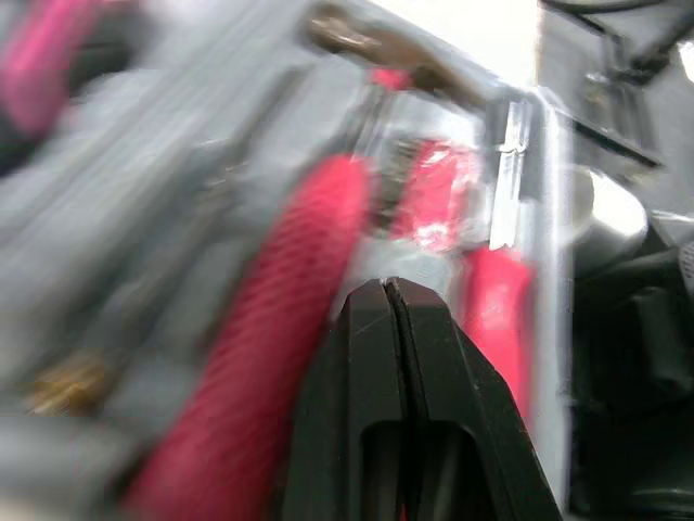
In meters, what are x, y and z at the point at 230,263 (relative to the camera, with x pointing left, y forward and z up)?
(0.030, 0.104, -0.001)

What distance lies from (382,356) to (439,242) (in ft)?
0.222

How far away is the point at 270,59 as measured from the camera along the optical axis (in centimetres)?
13.8

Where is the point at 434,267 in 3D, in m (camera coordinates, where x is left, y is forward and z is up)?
(-0.022, 0.119, -0.003)

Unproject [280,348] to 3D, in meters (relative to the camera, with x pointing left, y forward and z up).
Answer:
(0.016, 0.091, -0.019)

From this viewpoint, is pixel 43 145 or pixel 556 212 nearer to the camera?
pixel 43 145

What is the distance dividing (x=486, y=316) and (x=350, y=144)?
2.61 inches

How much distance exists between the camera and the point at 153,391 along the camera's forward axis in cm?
8.4

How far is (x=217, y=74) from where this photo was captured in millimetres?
125

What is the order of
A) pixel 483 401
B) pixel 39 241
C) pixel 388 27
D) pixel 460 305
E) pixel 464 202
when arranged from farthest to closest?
pixel 388 27, pixel 464 202, pixel 460 305, pixel 39 241, pixel 483 401

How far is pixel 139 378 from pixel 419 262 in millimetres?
74

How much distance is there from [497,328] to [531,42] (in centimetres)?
22.1

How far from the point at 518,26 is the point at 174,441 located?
0.953 ft

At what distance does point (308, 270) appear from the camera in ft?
0.336

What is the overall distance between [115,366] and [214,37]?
0.104m

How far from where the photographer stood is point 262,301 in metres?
0.095

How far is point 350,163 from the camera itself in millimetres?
127

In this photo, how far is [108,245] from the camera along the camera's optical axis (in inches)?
3.48

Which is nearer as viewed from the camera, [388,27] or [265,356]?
[265,356]

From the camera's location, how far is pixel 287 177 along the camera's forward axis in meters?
0.121

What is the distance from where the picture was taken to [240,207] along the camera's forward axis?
112mm

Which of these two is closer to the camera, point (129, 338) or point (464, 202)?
point (129, 338)

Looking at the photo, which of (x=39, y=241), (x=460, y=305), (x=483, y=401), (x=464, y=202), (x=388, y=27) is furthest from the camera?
(x=388, y=27)
